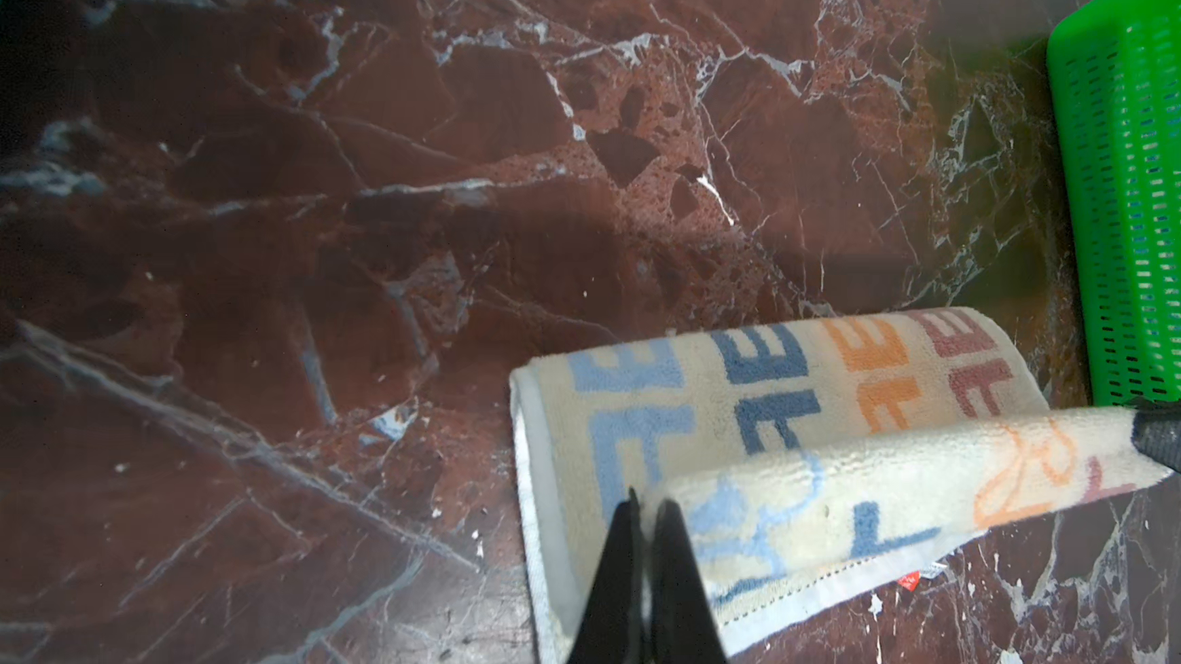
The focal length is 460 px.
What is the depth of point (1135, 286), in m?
0.306
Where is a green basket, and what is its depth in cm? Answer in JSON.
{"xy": [1175, 58], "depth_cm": 27.7}
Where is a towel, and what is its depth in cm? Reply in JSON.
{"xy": [917, 463], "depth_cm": 13.5}
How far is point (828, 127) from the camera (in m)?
0.250
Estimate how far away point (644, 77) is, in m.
0.204
